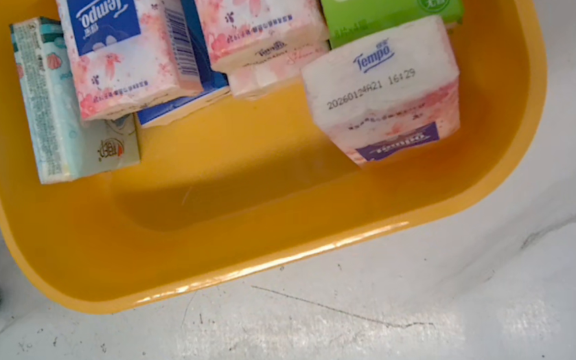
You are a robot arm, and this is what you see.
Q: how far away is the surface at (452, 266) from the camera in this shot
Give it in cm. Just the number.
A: 23.5
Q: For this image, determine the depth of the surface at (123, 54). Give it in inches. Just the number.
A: 7.9
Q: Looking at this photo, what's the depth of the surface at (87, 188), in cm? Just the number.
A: 26.5
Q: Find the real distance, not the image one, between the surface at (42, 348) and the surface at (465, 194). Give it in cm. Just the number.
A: 28.3
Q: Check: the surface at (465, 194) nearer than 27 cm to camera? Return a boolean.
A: true
